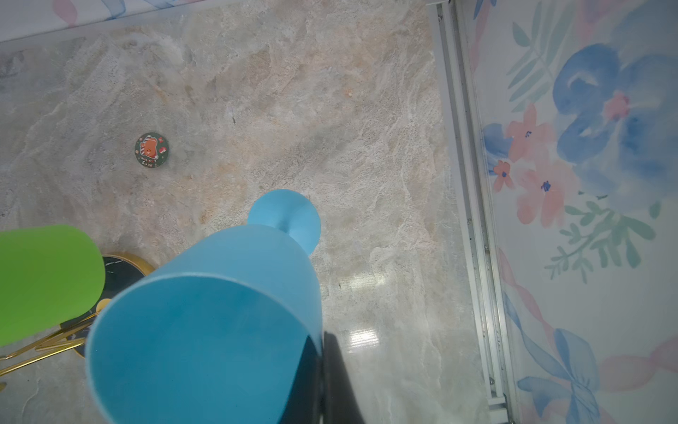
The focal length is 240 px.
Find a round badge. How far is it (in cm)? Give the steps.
Position in the image: (151, 150)
Endpoints: (134, 150), (168, 150)
Span in pixels = 168 − 134 = 34 px
Physical span ≈ 5.1 cm
Depth = focal length × physical span / span in pixels = 240 × 5.1 / 34 = 36.0 cm
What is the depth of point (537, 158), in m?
0.294
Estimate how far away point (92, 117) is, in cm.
36.3
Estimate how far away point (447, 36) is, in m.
0.369
